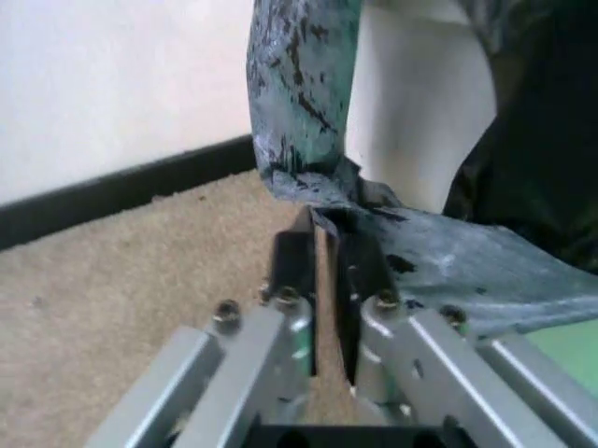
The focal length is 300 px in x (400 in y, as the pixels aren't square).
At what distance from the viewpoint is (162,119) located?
1.498 ft

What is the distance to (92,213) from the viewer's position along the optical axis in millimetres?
472

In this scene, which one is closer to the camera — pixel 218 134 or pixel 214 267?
pixel 214 267

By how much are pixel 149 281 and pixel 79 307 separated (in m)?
0.082

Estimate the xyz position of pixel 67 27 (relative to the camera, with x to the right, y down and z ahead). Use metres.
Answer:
(-0.285, -0.183, 0.371)

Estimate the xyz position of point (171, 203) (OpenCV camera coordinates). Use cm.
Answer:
(-20.6, -2.6, 49.3)

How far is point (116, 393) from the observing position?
0.301 meters

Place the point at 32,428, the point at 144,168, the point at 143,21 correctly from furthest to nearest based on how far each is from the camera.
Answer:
the point at 144,168 > the point at 143,21 > the point at 32,428

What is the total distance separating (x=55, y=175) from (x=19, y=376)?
0.723ft

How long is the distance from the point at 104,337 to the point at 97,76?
0.847ft

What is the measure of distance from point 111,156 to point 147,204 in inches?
2.97

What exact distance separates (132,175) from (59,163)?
94 mm

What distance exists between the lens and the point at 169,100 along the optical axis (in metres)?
0.449

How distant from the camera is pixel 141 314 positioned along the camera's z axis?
1.195 feet

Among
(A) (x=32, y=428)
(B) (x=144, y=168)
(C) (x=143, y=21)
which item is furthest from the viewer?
(B) (x=144, y=168)

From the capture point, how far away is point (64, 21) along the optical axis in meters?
0.368

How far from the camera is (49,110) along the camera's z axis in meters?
0.402

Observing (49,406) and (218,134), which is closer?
(49,406)

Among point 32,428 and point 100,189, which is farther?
point 100,189

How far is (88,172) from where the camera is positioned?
451 millimetres

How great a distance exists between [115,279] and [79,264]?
66mm

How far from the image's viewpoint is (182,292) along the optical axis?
38.4cm

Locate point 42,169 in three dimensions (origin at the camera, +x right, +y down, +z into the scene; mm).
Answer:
(-364, -60, 428)
